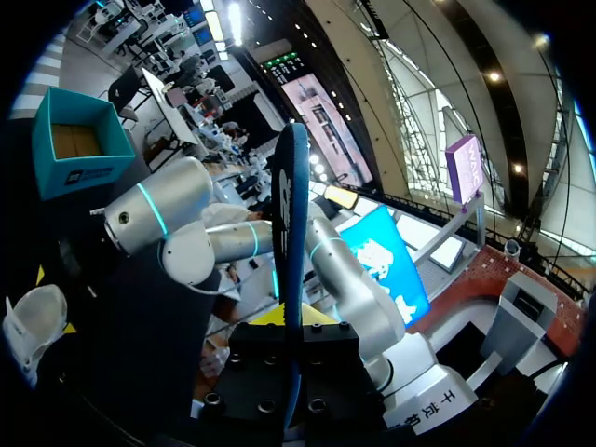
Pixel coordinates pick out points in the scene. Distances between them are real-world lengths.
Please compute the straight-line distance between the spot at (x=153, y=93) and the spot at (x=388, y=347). 8.1 feet
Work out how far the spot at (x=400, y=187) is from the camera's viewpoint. 18.9 feet
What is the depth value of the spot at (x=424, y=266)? 7.9 feet
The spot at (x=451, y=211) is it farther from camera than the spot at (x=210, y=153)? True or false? true
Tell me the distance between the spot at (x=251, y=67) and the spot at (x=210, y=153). 17.5 feet
